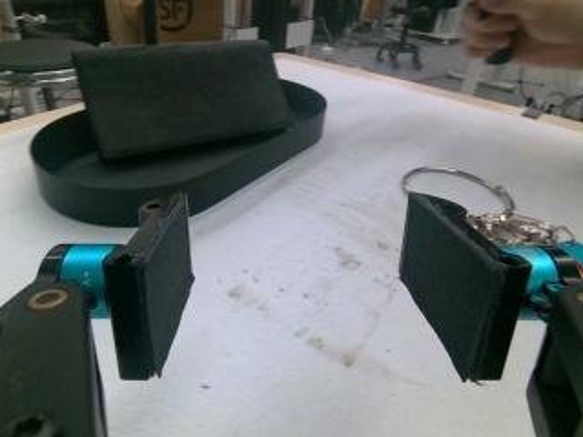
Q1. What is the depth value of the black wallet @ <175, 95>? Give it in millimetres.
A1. 345 mm.

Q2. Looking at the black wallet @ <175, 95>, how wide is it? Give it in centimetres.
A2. 9.3 cm.

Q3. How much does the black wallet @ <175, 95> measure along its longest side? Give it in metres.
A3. 0.180 m.

